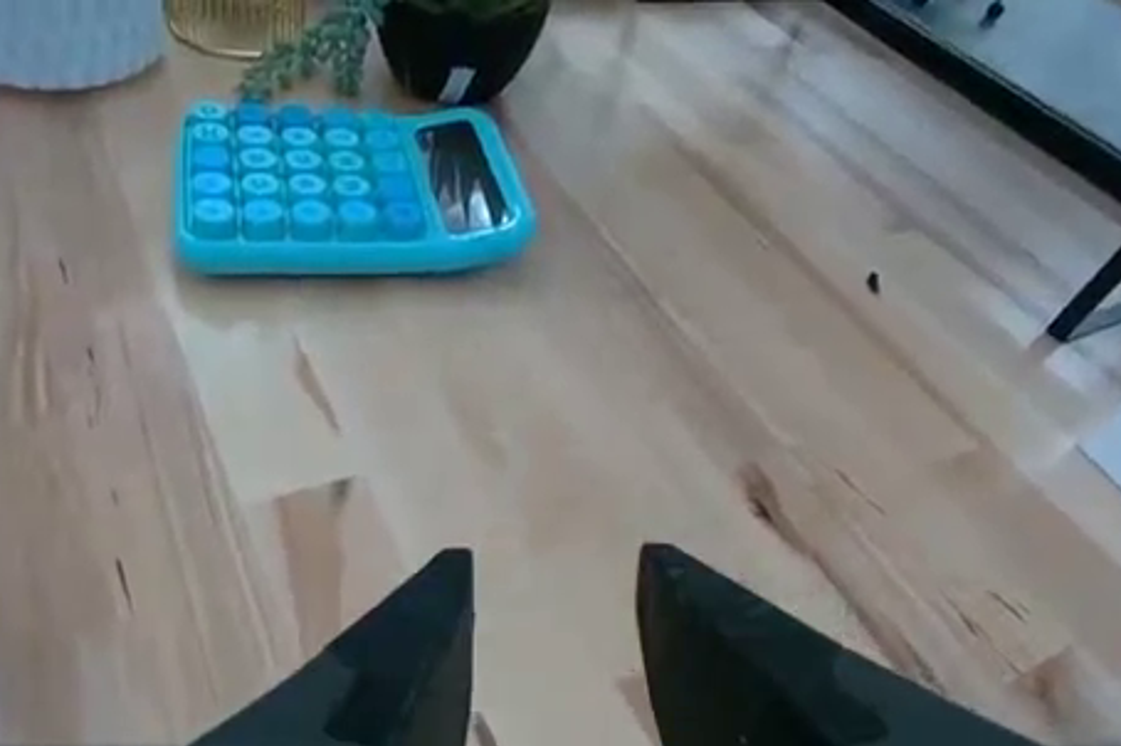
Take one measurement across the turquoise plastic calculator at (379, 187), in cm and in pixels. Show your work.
True size: about 15.0 cm
Edge pixels: (176, 187), (522, 187)
Size in pixels = 522 - 176 = 346 px
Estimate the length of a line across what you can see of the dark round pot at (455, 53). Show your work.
True size: about 8.1 cm
Edge pixels: (383, 53), (529, 53)
Size in pixels = 529 - 383 = 146 px
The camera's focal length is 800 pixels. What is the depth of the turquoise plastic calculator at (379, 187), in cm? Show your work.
Distance = focal length * true size / size in pixels = 800 * 15.0 / 346 = 34.7 cm
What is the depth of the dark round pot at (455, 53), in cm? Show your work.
Distance = focal length * true size / size in pixels = 800 * 8.1 / 146 = 44.4 cm
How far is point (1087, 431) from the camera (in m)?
0.377
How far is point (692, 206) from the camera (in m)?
0.439
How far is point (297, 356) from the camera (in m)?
0.311
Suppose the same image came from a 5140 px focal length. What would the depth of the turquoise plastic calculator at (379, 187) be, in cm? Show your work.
Distance = focal length * true size / size in pixels = 5140 * 15.0 / 346 = 222.8 cm
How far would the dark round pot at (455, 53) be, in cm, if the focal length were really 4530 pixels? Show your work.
Distance = focal length * true size / size in pixels = 4530 * 8.1 / 146 = 251.3 cm
